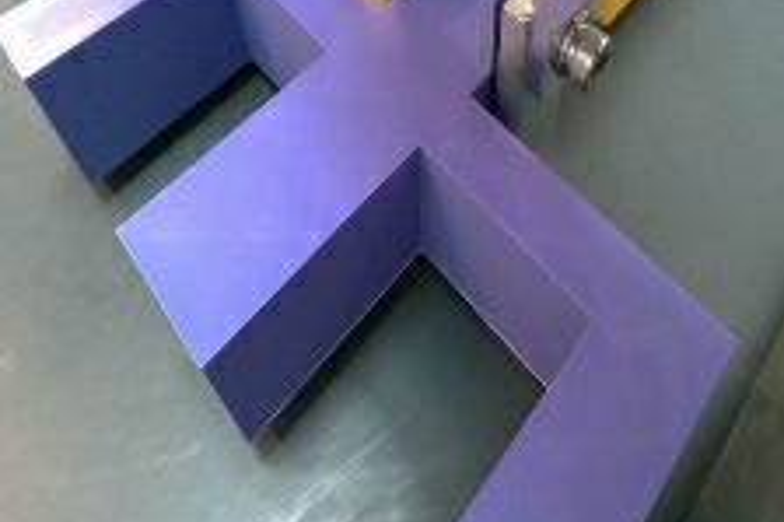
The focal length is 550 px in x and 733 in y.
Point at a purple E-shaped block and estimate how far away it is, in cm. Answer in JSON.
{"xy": [379, 152], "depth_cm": 12.1}
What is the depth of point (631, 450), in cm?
9.3
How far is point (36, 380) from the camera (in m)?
0.129
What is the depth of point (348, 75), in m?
0.131
